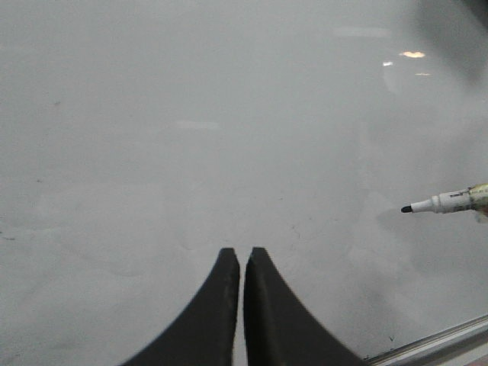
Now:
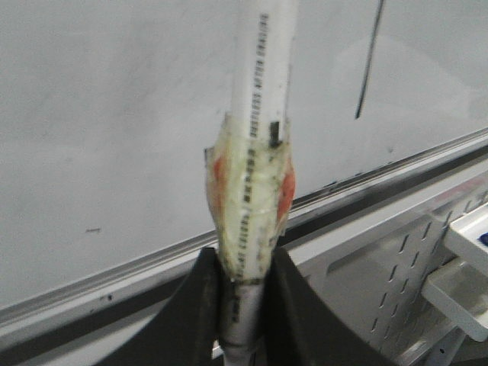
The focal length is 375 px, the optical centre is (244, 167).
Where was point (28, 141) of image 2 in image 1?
hidden
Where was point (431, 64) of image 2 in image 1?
[416, 275]
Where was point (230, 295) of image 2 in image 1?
moved
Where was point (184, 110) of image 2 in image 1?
hidden
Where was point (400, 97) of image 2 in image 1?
[395, 299]
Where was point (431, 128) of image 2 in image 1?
[424, 321]
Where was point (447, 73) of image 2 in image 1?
[431, 280]
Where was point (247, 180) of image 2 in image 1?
out of view
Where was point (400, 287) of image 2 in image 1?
out of view
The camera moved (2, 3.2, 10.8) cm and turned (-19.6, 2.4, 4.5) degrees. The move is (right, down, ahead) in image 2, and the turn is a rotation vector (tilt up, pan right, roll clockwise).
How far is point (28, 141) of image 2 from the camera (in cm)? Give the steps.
In image 1: hidden, so can't triangulate
Depth by eye: about 13.0 cm
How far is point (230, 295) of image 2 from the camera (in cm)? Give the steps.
In image 1: it moved, so can't triangulate
Depth by eye: about 10.1 cm
